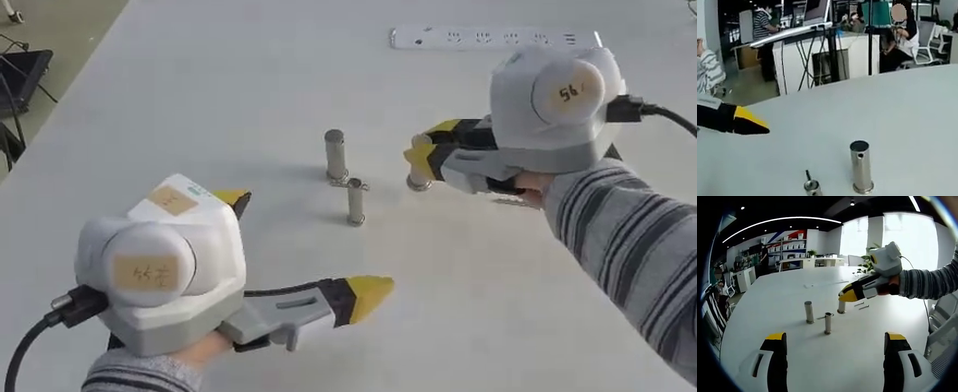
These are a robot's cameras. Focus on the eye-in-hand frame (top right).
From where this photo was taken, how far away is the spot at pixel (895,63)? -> About 227.5 centimeters.
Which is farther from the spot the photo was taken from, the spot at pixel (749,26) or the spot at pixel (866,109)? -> The spot at pixel (749,26).
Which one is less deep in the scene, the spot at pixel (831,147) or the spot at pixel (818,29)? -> The spot at pixel (831,147).
